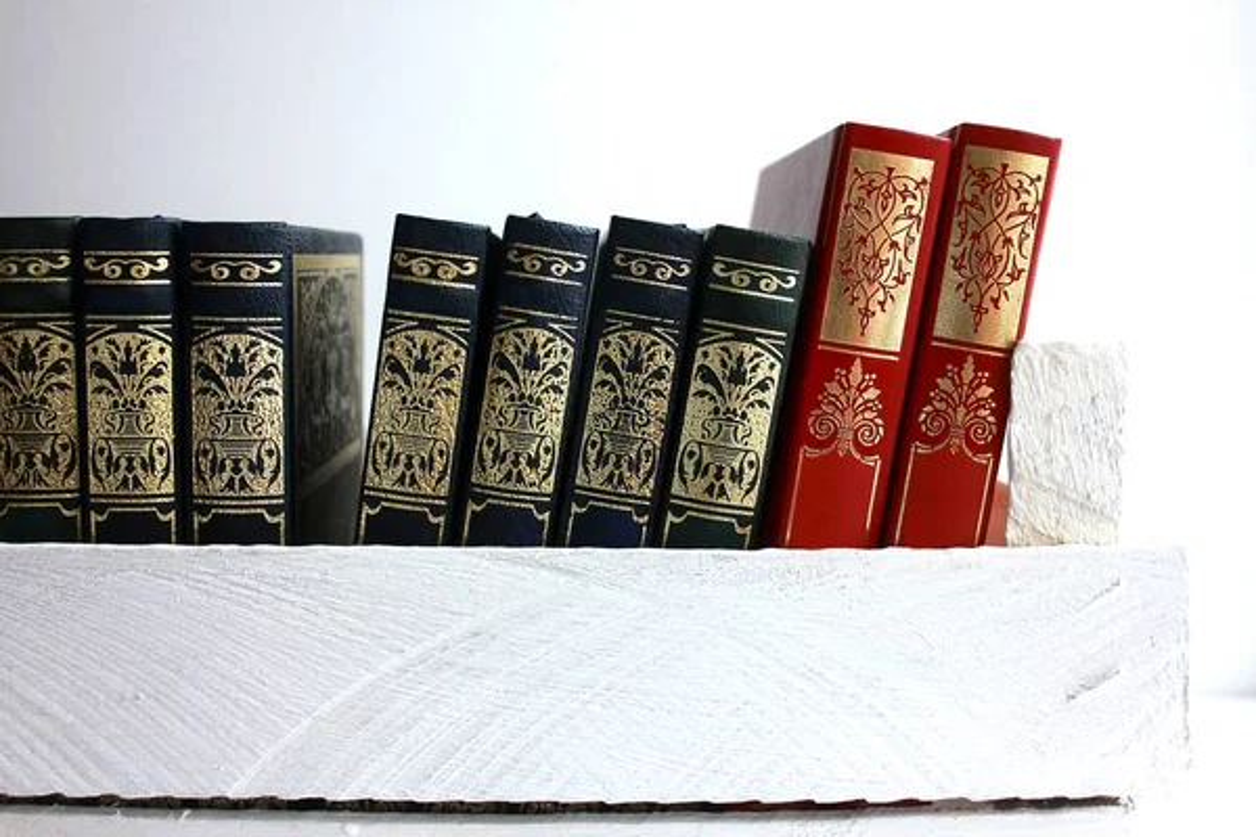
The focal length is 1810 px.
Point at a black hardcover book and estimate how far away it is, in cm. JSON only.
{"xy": [528, 383], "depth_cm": 96.4}
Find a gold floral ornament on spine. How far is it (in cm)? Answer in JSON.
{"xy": [876, 250], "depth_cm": 97.5}
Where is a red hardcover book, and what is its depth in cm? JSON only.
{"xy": [848, 321], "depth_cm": 98.0}
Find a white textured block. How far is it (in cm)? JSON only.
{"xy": [1066, 444], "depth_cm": 98.3}
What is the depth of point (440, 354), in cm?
95.8
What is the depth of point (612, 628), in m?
0.95
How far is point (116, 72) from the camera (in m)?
1.30
